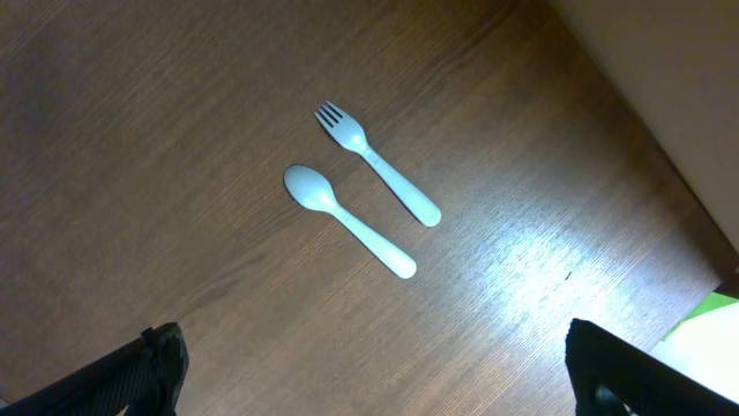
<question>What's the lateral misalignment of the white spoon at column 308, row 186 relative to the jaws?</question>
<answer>0.06 metres to the left</answer>
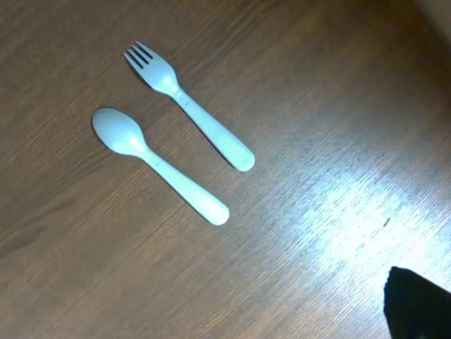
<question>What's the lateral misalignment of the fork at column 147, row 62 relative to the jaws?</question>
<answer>0.03 metres to the left</answer>
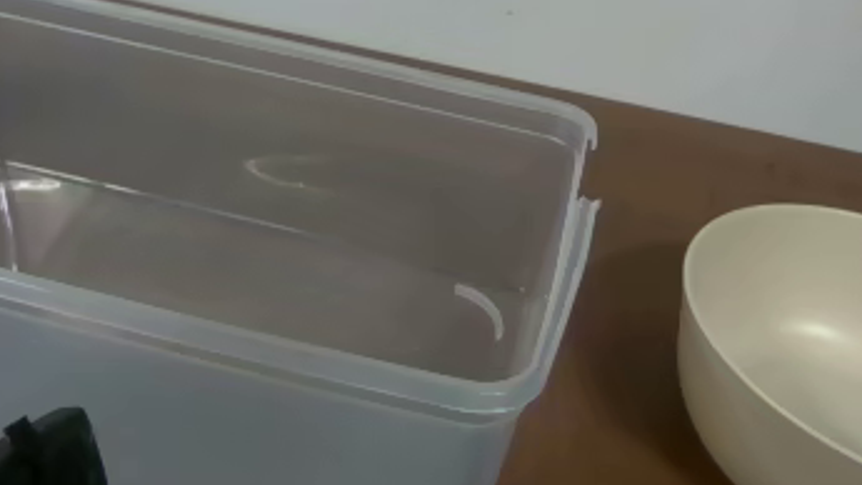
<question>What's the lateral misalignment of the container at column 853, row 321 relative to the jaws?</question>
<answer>0.17 metres to the right</answer>
